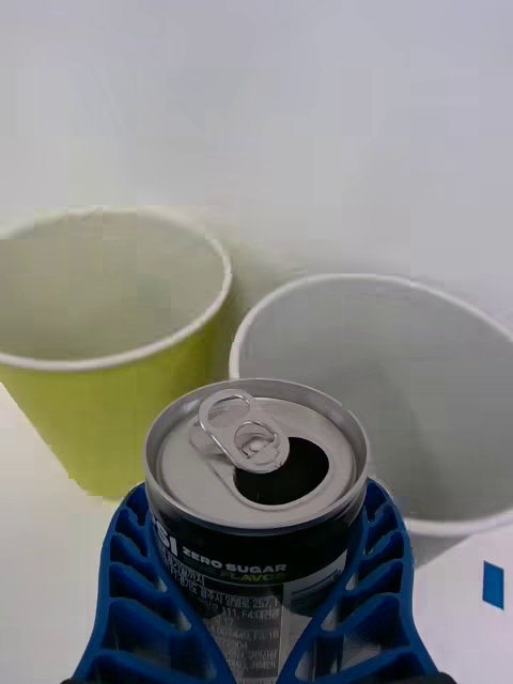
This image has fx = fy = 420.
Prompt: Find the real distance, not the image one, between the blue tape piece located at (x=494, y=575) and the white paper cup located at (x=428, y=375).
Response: 21.3 centimetres

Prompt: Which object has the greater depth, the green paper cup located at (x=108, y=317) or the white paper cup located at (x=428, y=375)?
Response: the green paper cup

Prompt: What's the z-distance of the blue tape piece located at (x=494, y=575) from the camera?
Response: 39.6 centimetres

